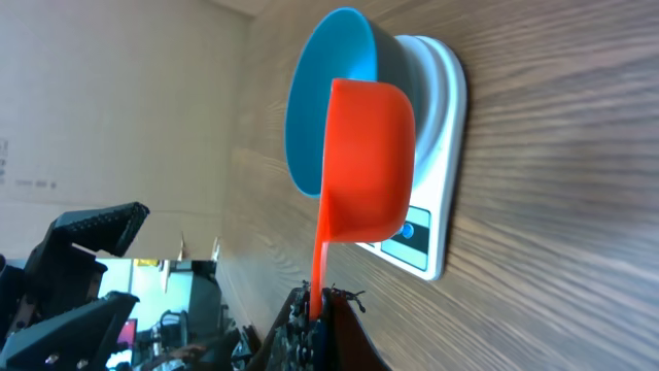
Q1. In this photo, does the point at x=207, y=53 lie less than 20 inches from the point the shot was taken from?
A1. No.

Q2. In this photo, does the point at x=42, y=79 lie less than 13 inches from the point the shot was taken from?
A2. No.

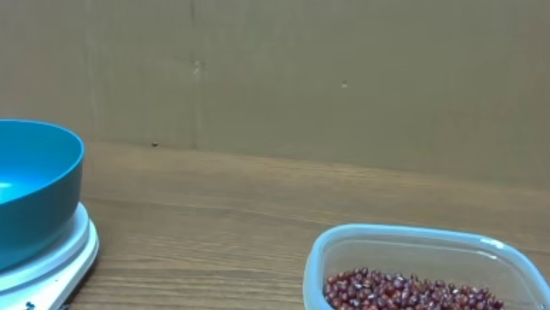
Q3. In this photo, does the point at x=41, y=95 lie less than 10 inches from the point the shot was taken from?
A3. No.

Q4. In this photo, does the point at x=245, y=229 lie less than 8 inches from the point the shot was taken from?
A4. No.

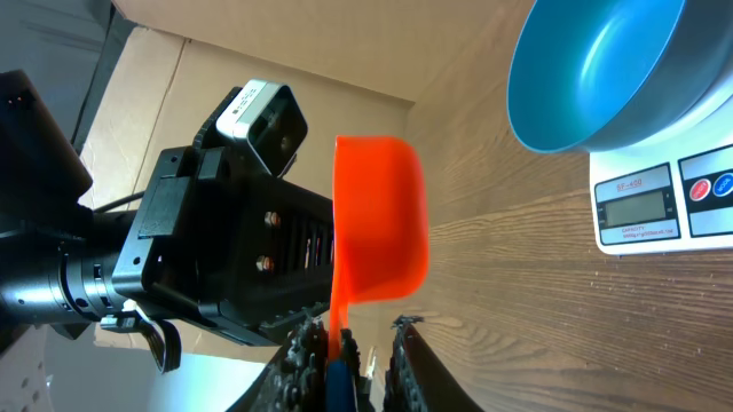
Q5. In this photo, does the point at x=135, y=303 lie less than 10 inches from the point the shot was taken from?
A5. Yes.

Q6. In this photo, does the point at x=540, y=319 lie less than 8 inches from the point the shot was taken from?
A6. No.

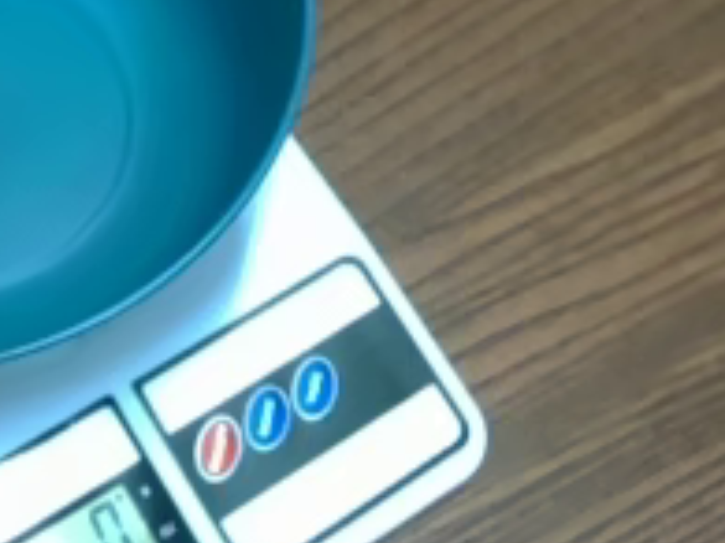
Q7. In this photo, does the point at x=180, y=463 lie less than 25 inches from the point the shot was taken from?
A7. Yes.

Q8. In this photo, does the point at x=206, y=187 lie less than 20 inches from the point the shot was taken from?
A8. Yes.

